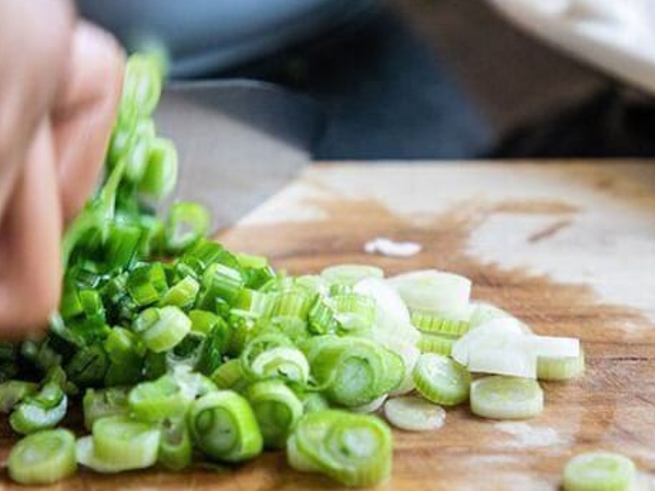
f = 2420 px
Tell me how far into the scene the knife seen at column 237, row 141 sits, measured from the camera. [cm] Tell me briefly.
Measured from the camera, the knife seen at column 237, row 141 is 57.3 centimetres away.
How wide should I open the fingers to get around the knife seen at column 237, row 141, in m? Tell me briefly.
The real-world width of the knife seen at column 237, row 141 is close to 0.038 metres.
